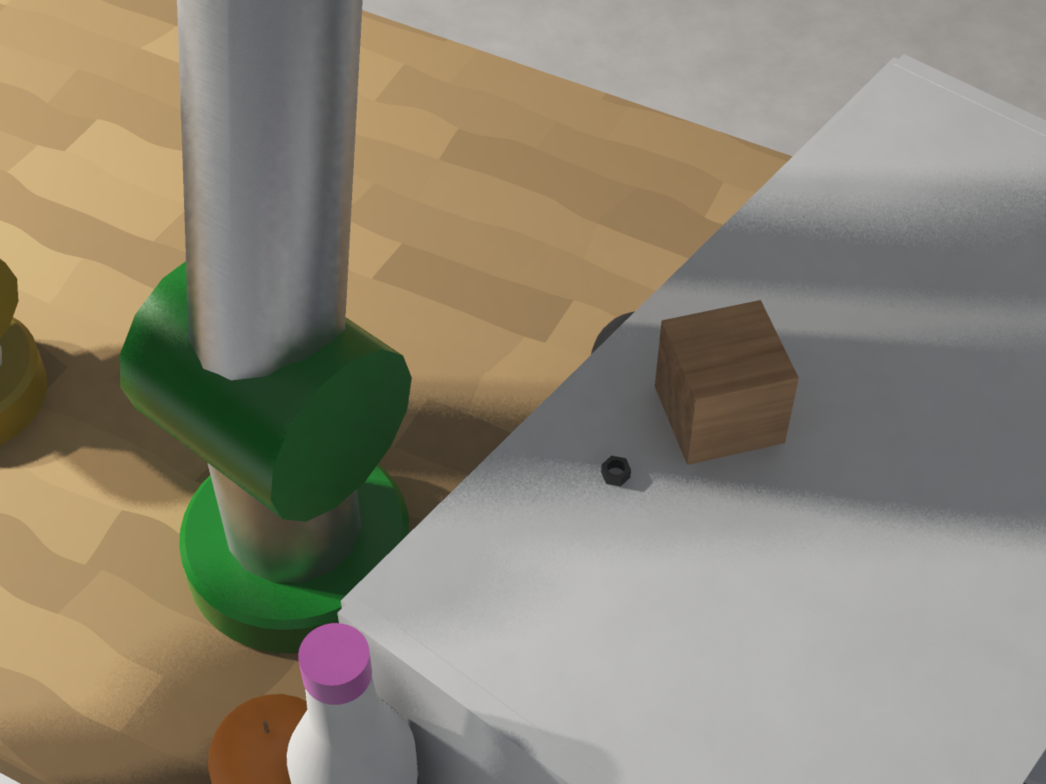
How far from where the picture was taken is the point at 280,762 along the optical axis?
844 mm

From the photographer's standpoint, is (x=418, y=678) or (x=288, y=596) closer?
(x=418, y=678)

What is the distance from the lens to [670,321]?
0.800 meters

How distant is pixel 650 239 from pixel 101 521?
427 mm

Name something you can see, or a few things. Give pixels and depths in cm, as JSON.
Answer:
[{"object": "nut", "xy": [618, 464], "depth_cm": 80.6}]

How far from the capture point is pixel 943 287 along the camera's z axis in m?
0.884

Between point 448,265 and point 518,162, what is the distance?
11.5cm

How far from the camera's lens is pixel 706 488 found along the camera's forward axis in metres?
0.801

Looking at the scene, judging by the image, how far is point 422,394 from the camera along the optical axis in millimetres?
1075

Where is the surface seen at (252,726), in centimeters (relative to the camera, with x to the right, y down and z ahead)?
(-14.1, 17.5, 85.4)

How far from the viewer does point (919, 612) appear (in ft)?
2.483

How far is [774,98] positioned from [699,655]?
1.665 meters

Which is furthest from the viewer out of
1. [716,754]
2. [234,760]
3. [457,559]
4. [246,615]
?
[246,615]

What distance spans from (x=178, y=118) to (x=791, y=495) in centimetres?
64.7

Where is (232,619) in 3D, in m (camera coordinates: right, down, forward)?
(-0.166, 0.130, 0.934)

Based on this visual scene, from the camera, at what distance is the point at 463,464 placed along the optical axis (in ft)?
3.409

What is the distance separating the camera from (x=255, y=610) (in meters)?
0.931

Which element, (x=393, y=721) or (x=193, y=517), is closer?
(x=393, y=721)
